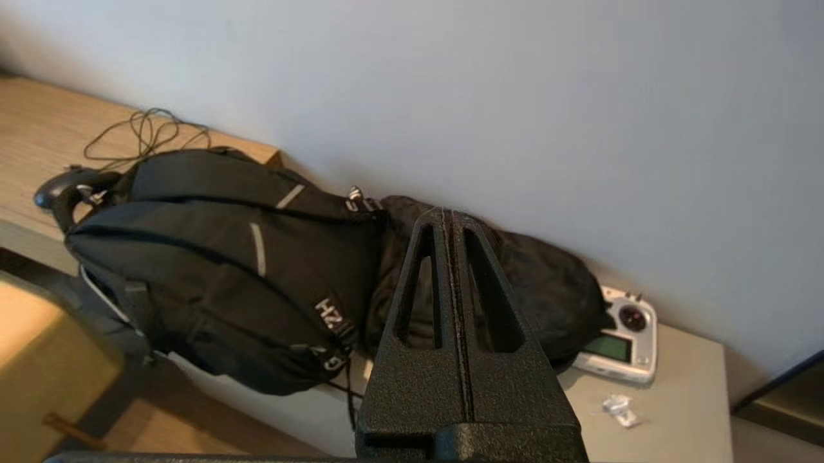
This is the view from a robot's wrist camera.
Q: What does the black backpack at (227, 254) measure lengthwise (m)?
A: 0.511 m end to end.
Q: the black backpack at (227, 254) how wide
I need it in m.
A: Just about 0.305 m.
